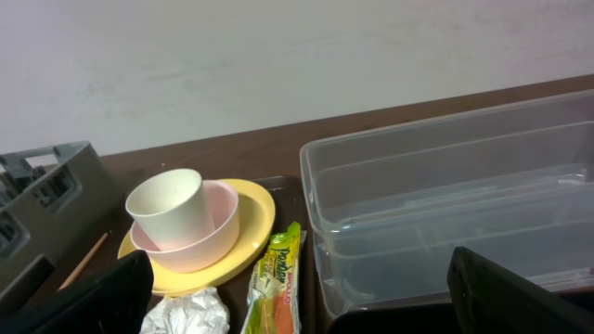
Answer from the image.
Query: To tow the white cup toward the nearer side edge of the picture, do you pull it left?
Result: yes
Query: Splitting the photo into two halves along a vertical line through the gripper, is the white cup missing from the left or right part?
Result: right
